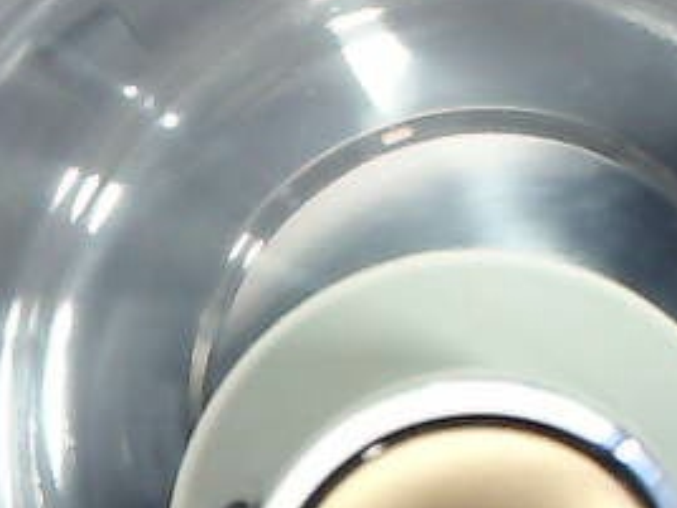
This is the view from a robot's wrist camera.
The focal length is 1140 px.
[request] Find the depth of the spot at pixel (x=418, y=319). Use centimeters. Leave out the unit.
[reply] 12.0
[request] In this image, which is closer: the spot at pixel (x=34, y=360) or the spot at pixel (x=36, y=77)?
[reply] spot at pixel (x=36, y=77)
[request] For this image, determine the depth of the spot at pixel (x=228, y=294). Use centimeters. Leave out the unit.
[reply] 26.8
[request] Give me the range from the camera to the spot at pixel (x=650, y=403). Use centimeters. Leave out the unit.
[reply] 12.5
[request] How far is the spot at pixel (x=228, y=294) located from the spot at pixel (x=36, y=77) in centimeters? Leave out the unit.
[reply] 8.4
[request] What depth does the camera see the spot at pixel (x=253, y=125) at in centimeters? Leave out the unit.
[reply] 24.8
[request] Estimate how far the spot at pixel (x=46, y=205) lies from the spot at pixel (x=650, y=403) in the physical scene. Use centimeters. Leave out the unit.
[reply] 13.4
